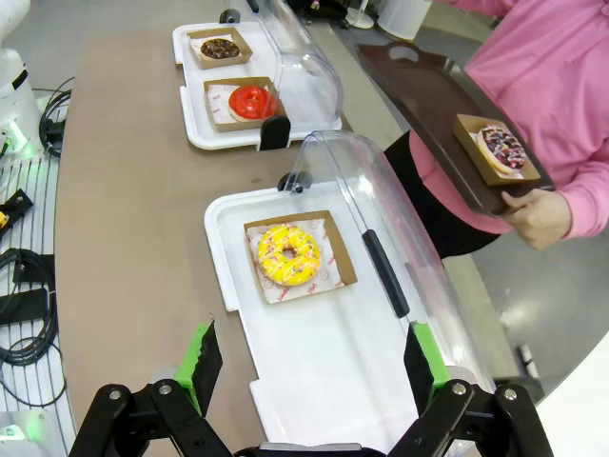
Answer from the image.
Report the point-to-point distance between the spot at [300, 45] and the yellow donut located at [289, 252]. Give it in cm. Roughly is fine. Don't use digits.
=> Thirty-five centimetres
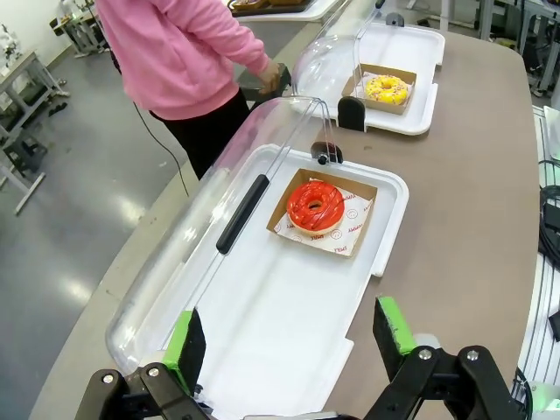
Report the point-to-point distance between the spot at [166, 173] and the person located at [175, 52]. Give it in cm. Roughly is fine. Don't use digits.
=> One hundred fifty centimetres
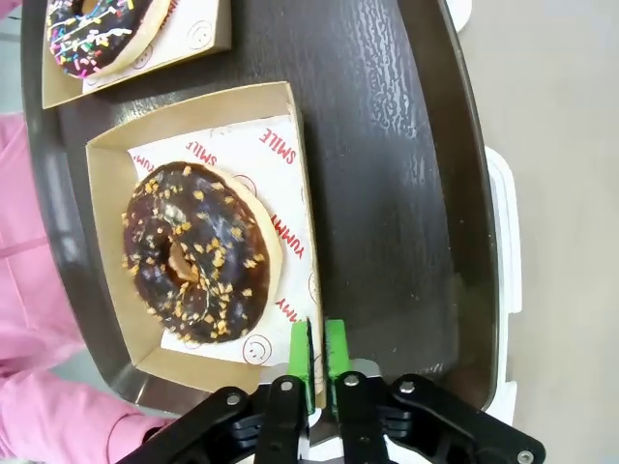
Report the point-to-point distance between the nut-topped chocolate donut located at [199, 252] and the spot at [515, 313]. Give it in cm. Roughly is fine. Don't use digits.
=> Thirty-six centimetres
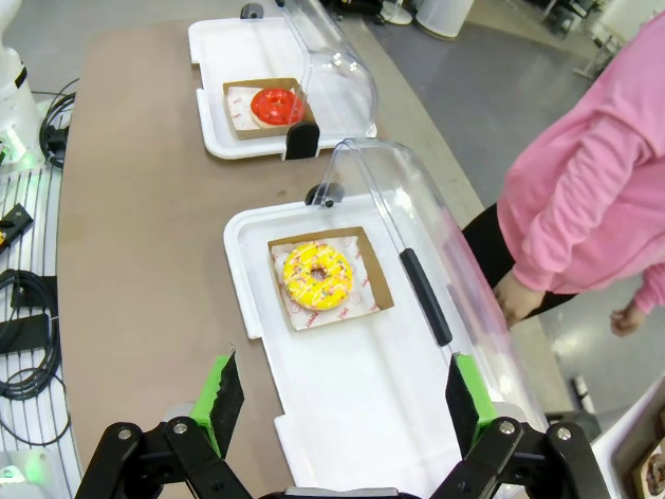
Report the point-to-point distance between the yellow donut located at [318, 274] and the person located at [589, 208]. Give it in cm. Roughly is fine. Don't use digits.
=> Thirty-eight centimetres
